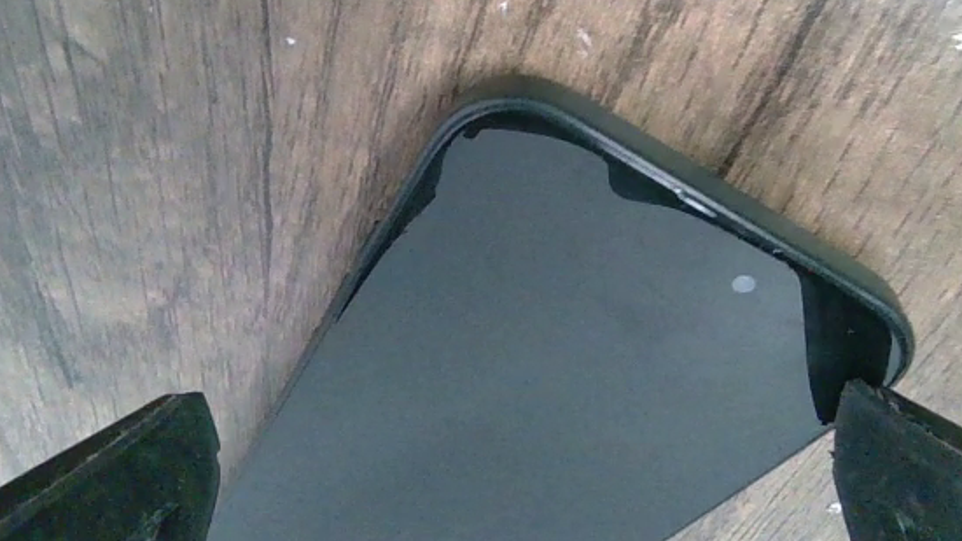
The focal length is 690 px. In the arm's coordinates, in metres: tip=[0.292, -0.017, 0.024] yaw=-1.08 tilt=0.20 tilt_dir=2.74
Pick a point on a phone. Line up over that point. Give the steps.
Phone: at (581, 338)
Spot straight below the gripper: (534, 383)
Error right in the image ≈ 0.007 m
Error up in the image ≈ 0.010 m
Image right, in the arm's axes = (cos(yaw), sin(yaw)) = (cos(-1.08), sin(-1.08)) = (0.471, -0.882)
Image up, in the arm's axes = (-sin(yaw), cos(yaw)) = (0.882, 0.471)
Move = error right · image right + error up · image up = 0.007 · (0.471, -0.882) + 0.010 · (0.882, 0.471) = (0.012, -0.001) m
Goal = tip + move = (0.292, -0.017) + (0.012, -0.001) = (0.304, -0.018) m
Length of the move = √(0.012² + (-0.001)²) = 0.012 m
Already lined up (within 0.02 m)? 0.012 < 0.02, so yes
